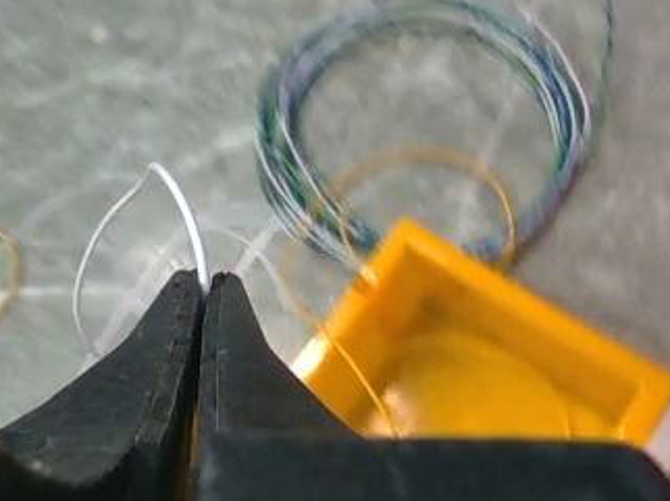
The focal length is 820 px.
the surface at (40, 335) ↔ the surface at (109, 283) distance: 4.8 centimetres
the surface at (548, 55) ↔ the surface at (92, 223) distance: 27.0 centimetres
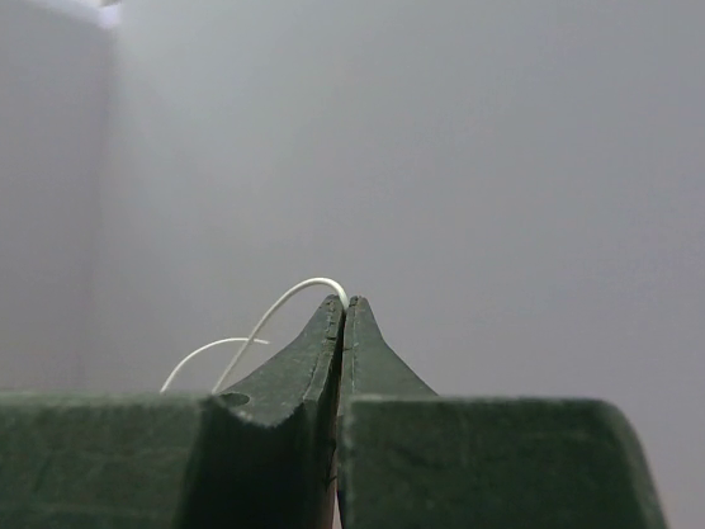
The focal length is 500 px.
the surface at (493, 204) ↔ the surface at (270, 192) distance: 34.8 centimetres
the surface at (195, 152) ↔ the surface at (94, 53) distance: 25.3 centimetres
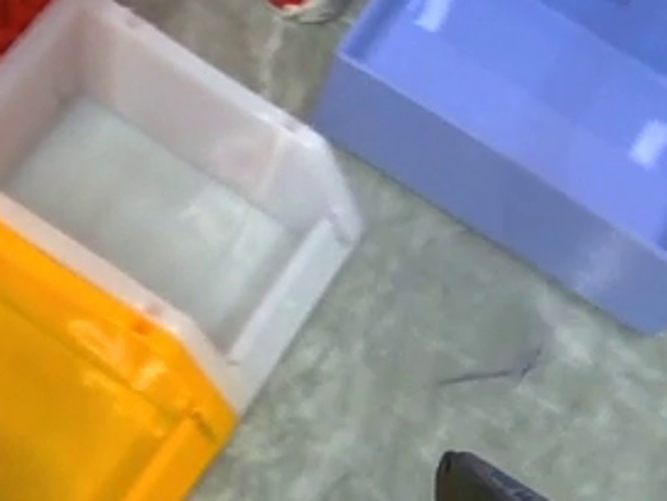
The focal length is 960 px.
the surface at (663, 475) ↔ the surface at (378, 480) distance: 15.6 centimetres
the surface at (204, 281) ↔ the surface at (246, 99) distance: 9.9 centimetres
